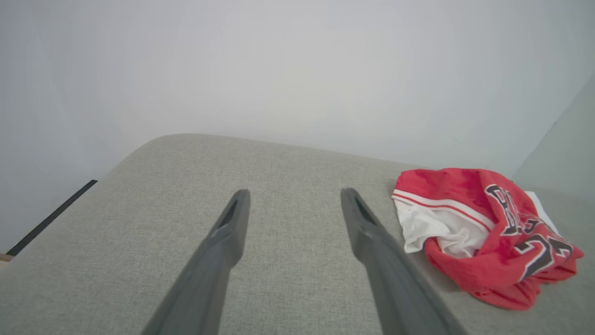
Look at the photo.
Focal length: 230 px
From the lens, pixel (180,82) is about 54.3 centimeters away.
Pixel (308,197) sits 33.4 centimeters from the camera.
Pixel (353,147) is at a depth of 63.1 centimeters.
